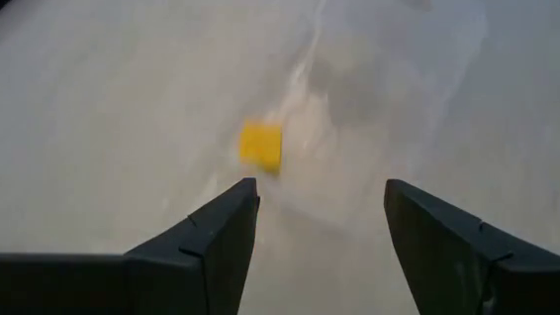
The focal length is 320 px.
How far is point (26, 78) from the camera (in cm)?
27.0
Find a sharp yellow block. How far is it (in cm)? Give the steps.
Pixel: (261, 135)
Edge pixels: (239, 143), (281, 149)
Apparent size = √((281 - 239)² + (149 - 143)²) = 42 px
True size ≈ 3.0 cm
Depth = focal length × true size / apparent size = 320 × 3.0 / 42 = 22.9 cm
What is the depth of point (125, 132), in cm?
26.1
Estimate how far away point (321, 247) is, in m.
0.240
